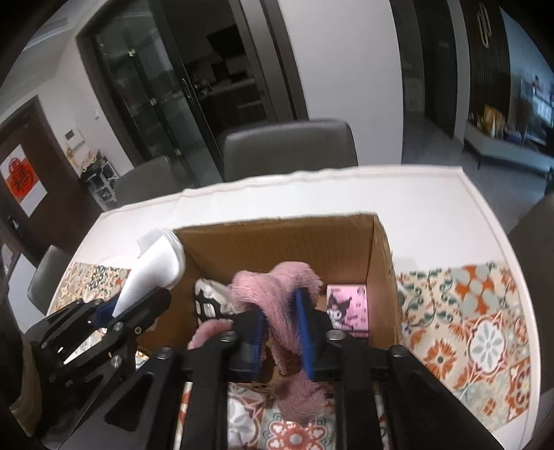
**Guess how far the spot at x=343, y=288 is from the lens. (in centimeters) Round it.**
25

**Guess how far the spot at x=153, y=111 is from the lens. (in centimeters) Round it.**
124

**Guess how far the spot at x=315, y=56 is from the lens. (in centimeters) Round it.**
81

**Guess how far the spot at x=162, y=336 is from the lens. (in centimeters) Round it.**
20

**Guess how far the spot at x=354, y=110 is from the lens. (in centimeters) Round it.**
103

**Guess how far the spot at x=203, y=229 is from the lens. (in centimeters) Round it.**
23

